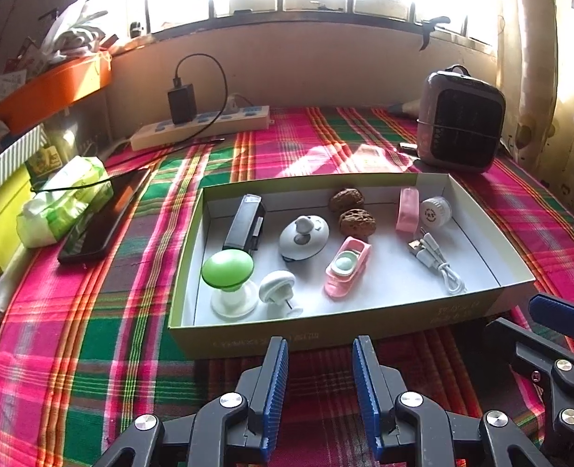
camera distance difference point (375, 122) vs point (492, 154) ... 19.3cm
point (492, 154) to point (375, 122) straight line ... 24.1cm
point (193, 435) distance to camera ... 5.9cm
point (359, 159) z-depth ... 35.5cm
